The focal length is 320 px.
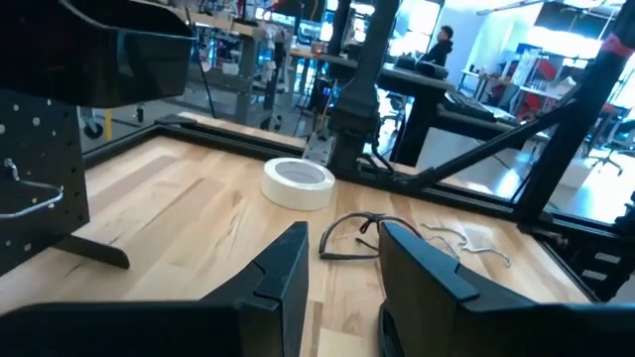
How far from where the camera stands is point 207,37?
2.12 metres

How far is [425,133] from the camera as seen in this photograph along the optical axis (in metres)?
1.09

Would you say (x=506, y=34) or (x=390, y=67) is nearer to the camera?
(x=390, y=67)

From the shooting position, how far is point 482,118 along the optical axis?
3.463ft

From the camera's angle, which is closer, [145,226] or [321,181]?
[145,226]

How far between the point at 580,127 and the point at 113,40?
0.66 metres

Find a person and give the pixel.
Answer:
[439,47]

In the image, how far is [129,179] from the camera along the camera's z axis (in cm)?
45.4

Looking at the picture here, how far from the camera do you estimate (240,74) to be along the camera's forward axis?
2020 mm

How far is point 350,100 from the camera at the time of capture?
563 mm

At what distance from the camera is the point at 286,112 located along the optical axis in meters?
3.47

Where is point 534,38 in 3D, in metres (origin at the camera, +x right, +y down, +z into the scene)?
(2.994, -2.010, 4.442)

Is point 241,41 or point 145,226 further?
point 241,41

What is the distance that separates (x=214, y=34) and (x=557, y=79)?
4.50m

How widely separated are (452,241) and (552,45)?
5322mm

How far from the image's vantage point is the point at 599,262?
62.2 centimetres

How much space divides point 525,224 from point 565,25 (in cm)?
522.6

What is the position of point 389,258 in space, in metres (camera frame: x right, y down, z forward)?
(0.020, 0.022, 0.092)
